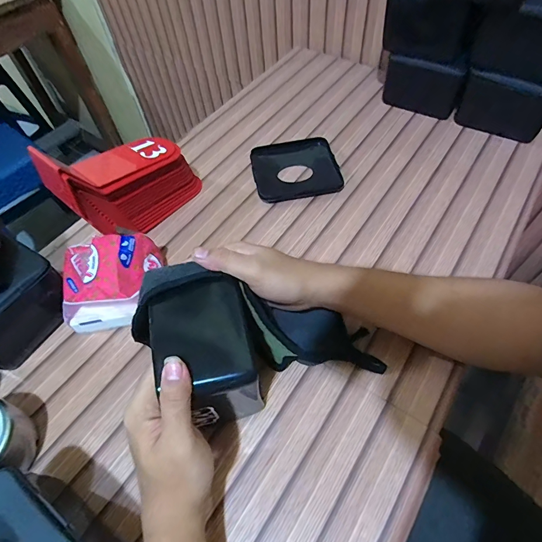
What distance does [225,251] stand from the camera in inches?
12.61

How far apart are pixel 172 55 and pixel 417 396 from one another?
44.15 inches

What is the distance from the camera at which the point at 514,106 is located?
0.537 metres

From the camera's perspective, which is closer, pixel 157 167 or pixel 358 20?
pixel 157 167

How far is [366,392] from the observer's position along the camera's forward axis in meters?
0.368

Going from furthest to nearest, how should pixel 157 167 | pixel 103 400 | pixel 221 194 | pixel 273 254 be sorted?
1. pixel 221 194
2. pixel 157 167
3. pixel 103 400
4. pixel 273 254

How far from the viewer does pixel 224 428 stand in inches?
13.84

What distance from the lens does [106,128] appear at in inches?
57.08

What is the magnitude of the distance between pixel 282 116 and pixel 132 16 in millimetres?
733

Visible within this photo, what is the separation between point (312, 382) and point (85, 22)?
1.363 metres

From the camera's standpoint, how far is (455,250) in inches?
18.31

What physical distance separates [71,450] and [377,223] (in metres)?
0.446

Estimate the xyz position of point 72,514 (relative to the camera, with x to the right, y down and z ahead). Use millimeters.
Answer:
(-174, 215, 314)

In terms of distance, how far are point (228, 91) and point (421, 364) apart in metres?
0.938

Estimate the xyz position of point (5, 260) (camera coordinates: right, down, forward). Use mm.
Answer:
(-275, -11, 369)

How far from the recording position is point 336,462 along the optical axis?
1.096ft

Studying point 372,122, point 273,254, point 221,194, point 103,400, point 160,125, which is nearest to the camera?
point 273,254

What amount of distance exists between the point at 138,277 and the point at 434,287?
1.038ft

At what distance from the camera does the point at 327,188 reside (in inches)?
20.60

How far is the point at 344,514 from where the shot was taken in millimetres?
311

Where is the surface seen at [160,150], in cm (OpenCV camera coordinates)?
(-14.6, -16.0, 47.4)

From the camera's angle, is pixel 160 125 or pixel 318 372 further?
pixel 160 125

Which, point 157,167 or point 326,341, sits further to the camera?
point 157,167
